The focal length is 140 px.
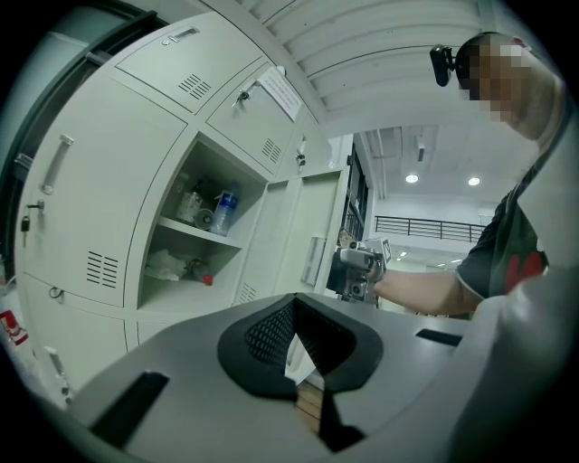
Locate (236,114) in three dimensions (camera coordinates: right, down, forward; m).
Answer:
(-0.148, -0.321, 0.302)

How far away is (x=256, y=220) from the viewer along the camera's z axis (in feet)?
1.341

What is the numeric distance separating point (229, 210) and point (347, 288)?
1.626ft

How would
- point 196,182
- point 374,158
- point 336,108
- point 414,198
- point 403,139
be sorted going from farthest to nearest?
point 414,198, point 374,158, point 403,139, point 336,108, point 196,182

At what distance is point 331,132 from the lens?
140.3cm

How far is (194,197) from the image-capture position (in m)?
0.414

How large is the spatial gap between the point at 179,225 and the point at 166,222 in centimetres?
3.3

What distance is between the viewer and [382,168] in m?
4.339

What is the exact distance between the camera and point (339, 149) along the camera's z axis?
1.992 metres

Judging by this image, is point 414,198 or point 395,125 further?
point 414,198

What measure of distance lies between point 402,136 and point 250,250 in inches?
206.88

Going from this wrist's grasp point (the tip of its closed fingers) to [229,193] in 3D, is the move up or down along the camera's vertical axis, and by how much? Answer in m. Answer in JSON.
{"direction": "up", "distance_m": 0.197}

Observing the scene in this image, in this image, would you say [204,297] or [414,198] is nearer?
[204,297]

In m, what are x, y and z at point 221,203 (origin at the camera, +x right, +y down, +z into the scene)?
(-0.281, -0.108, 0.524)

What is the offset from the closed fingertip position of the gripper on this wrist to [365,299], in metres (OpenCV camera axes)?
(0.150, 0.095, 0.139)

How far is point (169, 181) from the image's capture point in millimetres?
220

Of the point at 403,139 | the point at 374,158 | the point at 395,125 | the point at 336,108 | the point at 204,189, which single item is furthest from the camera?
the point at 374,158

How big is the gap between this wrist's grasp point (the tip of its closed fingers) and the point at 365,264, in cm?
18.6

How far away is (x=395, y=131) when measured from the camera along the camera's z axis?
9.718 feet

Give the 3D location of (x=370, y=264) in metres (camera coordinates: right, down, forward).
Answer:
(0.164, 0.072, 0.250)

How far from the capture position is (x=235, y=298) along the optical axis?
0.374 meters

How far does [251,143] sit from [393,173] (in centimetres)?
623.3

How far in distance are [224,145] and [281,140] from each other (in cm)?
22.8

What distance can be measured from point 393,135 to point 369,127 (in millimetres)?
3515

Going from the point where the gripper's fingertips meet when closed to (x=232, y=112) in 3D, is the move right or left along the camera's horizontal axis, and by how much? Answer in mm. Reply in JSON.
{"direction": "left", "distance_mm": 165}

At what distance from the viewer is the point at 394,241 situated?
16.698 feet

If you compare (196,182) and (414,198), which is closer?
(196,182)
